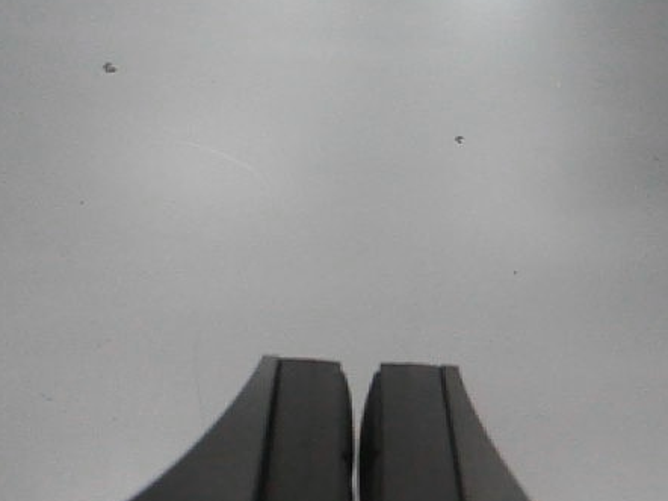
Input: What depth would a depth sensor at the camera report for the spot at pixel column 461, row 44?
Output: around 1.84 meters
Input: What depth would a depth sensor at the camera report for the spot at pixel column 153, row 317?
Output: around 1.20 meters
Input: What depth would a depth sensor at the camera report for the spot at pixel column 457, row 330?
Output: around 1.27 meters
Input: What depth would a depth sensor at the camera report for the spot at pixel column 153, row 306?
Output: around 1.22 meters
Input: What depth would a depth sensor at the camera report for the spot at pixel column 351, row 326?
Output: around 1.28 meters
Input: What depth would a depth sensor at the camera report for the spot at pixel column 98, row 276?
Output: around 1.24 meters
